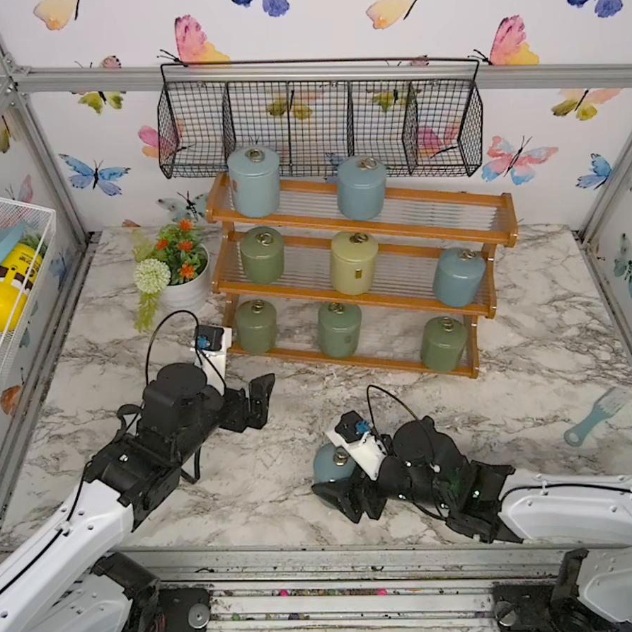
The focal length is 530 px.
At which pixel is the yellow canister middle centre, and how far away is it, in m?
(353, 253), 0.881 m
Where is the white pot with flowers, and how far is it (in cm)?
(175, 278), 101.1 cm
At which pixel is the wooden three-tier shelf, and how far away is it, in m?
(406, 288), 0.969 m
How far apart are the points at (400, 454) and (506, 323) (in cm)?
54.6
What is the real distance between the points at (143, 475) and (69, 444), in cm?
42.7
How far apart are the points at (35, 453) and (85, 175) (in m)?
0.569
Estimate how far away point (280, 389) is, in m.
0.989
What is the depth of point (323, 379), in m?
1.002
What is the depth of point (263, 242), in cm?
89.4
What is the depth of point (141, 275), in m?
0.954
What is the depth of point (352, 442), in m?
0.706
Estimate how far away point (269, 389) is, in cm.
77.1
